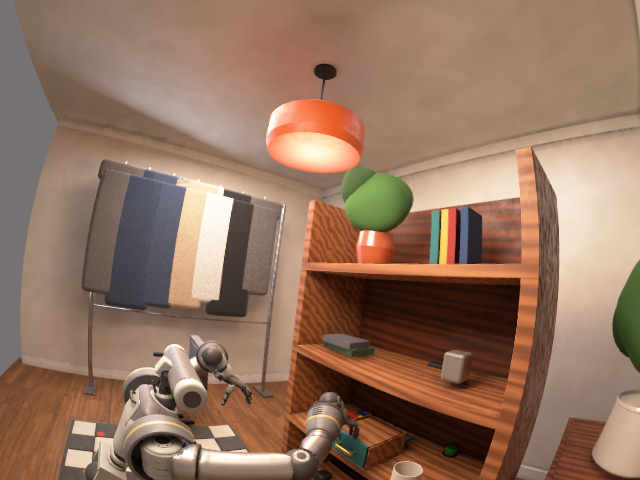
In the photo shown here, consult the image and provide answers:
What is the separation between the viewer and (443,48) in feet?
4.538

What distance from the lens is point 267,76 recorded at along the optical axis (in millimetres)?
1907

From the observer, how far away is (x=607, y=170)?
1407mm

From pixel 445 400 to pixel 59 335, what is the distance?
3751mm

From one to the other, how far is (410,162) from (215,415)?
137.37 inches

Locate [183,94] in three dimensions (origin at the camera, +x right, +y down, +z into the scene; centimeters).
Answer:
(-120.9, -128.9, 213.8)

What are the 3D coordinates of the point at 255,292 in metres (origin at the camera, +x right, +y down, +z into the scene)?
(-0.727, 0.592, 3.165)

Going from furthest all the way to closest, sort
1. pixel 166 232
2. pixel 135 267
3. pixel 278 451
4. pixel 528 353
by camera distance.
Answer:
pixel 166 232 > pixel 135 267 > pixel 278 451 > pixel 528 353

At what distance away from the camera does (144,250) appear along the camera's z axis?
2.473 meters

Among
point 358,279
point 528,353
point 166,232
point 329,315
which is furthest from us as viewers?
point 166,232

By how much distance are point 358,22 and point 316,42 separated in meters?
0.318

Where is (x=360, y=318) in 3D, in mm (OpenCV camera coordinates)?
(226, 437, 1558)

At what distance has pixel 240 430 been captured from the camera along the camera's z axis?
2280 millimetres

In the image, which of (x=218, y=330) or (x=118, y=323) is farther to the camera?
(x=218, y=330)

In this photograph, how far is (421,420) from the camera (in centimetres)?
110.0

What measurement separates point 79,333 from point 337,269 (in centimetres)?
323.8

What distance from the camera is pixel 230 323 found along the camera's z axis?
354.7cm

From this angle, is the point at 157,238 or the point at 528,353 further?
the point at 157,238

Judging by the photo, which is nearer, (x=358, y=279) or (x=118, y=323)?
(x=358, y=279)

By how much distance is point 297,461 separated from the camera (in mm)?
540

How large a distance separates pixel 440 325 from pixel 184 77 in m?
2.456

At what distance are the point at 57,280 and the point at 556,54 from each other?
485.2cm

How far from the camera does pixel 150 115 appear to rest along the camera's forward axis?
247.4 centimetres
